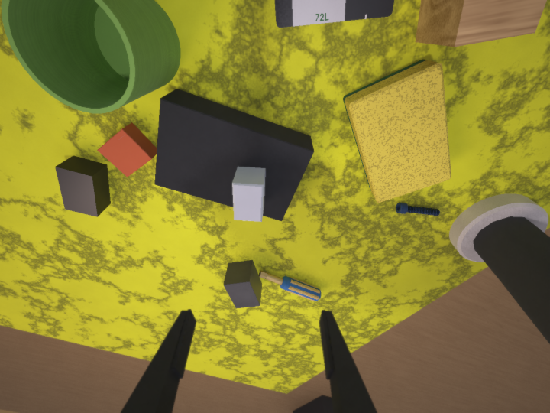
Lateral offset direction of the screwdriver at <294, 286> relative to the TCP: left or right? To reach the screwdriver at <294, 286>, the hand has to go right.
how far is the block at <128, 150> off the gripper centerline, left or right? The side-to-side move that centers the gripper on the block at <128, 150> is 13.0 centimetres left.
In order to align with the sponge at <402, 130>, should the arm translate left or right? To center on the sponge at <402, 130>, the arm must translate right.
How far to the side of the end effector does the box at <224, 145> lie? With respect to the gripper tips, the lateral displacement of the box at <224, 145> is 3.4 centimetres left.
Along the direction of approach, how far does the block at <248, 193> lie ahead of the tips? The remaining forward travel before the fingers are even with the block at <248, 193> is 9.9 centimetres.
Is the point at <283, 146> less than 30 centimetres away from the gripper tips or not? yes
